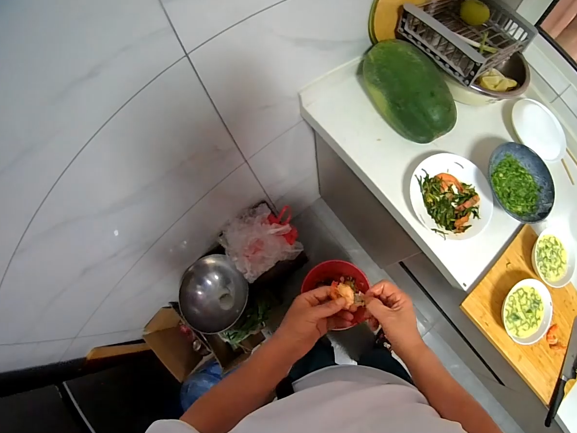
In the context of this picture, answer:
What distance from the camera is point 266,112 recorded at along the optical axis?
26.31 inches

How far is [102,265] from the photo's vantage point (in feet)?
2.054

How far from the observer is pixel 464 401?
307 mm

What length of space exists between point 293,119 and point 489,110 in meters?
0.535

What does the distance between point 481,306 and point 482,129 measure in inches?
17.89

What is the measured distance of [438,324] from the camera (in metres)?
1.256

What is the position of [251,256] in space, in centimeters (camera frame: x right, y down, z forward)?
(-11.8, 12.2, 92.8)

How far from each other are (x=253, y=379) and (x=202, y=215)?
0.684 meters

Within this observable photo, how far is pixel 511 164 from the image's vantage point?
0.553 metres

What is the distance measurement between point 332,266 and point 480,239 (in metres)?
0.743

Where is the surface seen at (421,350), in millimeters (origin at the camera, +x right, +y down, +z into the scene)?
(185, 196, 368)

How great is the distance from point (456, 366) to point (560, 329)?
3.269ft

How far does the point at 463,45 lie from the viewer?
0.455 m

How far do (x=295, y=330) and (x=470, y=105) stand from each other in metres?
0.704

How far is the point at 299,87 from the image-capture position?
2.181 ft

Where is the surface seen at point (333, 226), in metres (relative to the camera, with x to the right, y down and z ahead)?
(0.230, 0.049, 1.504)

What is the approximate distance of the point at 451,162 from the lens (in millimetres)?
603

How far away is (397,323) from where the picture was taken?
397 millimetres
